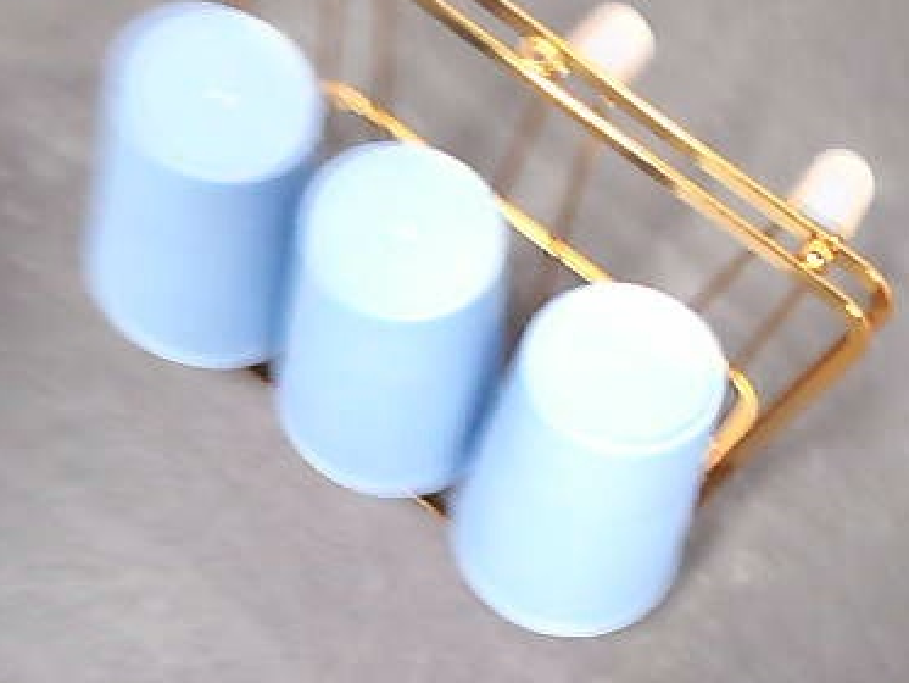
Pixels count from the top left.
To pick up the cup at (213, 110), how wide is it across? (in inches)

roughly 2.4 inches

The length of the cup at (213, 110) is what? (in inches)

roughly 4.6 inches

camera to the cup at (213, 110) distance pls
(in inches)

roughly 12.3 inches

